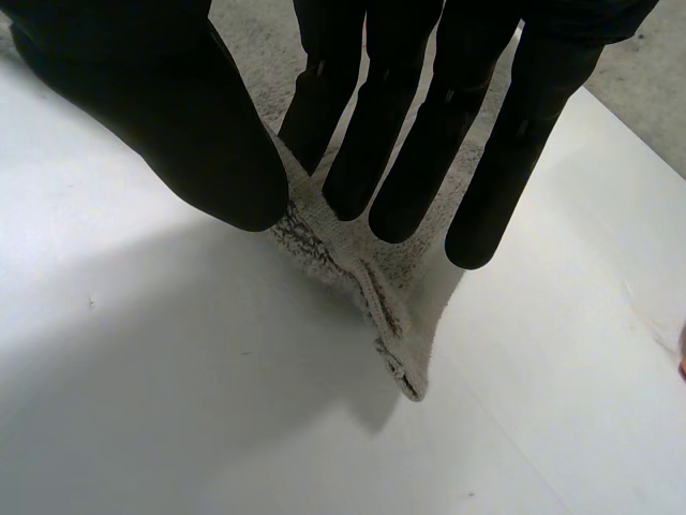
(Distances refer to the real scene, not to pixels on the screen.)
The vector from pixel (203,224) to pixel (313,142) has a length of five centimetres.
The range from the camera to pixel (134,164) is sixteen centimetres.
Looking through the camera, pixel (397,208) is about fourteen centimetres away.
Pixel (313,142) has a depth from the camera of fourteen centimetres.
